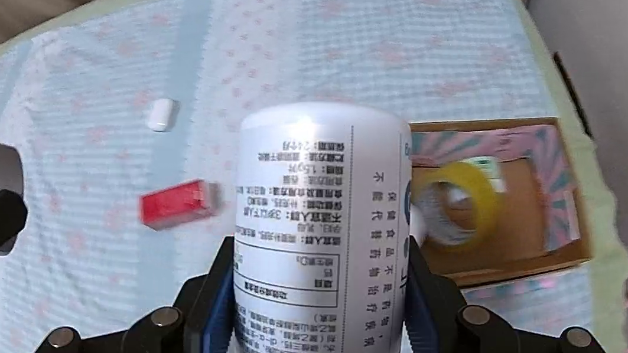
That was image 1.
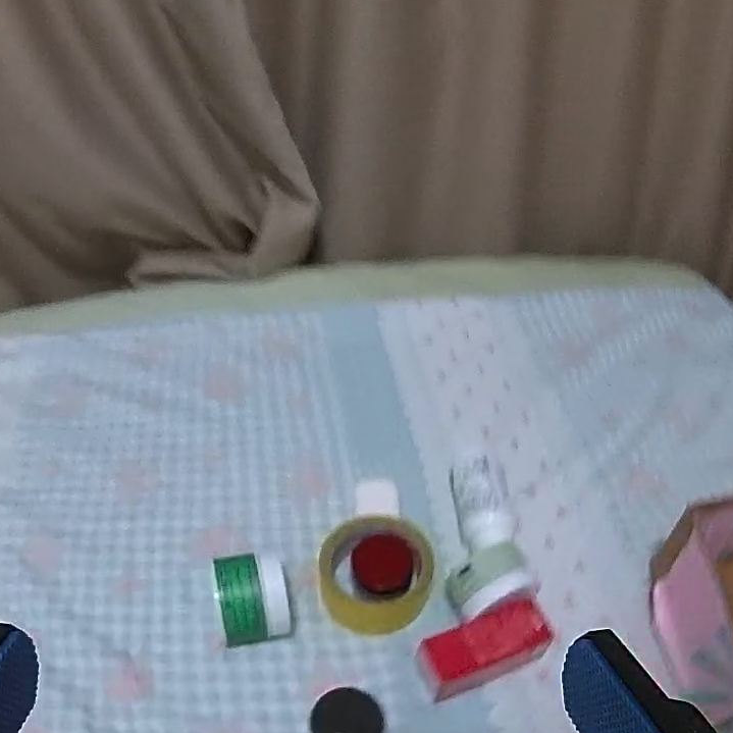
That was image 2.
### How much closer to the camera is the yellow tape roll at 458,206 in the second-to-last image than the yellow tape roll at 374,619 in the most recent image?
9.1 centimeters

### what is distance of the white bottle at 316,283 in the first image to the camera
7.3 centimeters

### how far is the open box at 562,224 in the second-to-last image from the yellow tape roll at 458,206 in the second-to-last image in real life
12.9 centimeters

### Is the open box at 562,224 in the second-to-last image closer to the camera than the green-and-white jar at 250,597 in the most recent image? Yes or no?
Yes

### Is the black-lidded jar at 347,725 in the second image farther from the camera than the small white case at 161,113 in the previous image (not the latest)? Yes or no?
No

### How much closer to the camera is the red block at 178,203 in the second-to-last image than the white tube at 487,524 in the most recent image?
7.1 centimeters

